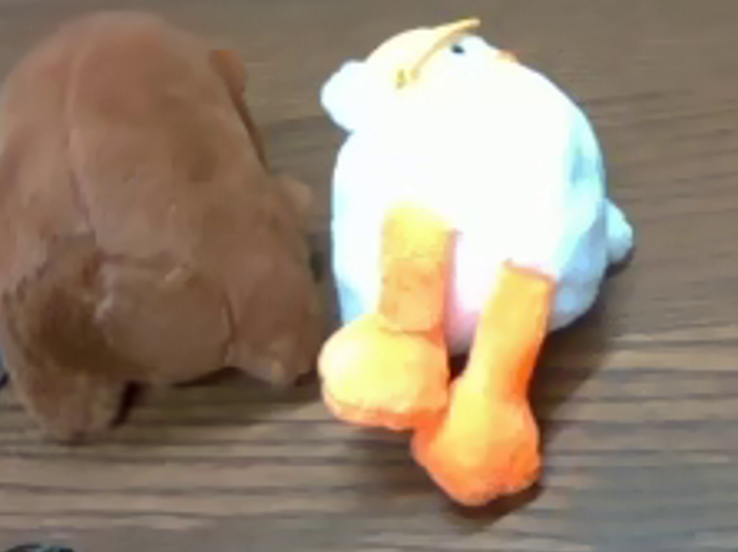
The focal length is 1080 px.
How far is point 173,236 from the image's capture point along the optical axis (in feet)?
0.892

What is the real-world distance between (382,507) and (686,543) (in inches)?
3.00

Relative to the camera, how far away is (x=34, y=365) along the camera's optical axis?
289 millimetres

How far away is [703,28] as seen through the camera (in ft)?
1.331

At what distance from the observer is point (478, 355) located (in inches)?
10.39

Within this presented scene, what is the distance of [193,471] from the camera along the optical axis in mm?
297

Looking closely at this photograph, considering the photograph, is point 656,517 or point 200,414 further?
point 200,414

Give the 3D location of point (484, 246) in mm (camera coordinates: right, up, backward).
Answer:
(29, 7, -265)

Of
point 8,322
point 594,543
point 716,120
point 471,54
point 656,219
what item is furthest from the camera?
point 716,120

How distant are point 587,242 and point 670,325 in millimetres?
45

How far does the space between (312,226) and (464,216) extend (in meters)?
0.094

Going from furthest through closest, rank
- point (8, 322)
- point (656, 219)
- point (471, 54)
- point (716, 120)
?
1. point (716, 120)
2. point (656, 219)
3. point (471, 54)
4. point (8, 322)

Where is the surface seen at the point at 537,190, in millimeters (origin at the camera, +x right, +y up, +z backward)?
(43, 22, -266)

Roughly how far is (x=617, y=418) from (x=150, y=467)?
0.404ft

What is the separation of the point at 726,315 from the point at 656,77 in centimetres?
12.3

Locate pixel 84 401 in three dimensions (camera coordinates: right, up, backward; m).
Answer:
(-0.072, -0.032, -0.302)

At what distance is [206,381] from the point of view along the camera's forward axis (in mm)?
319

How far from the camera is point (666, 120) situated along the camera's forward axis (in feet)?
1.208

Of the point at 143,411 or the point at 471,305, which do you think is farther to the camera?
the point at 143,411

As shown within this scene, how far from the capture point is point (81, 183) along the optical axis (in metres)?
0.273

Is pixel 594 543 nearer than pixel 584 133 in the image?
Yes

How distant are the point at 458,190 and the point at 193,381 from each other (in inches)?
3.97

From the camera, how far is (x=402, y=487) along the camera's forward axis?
28.0cm
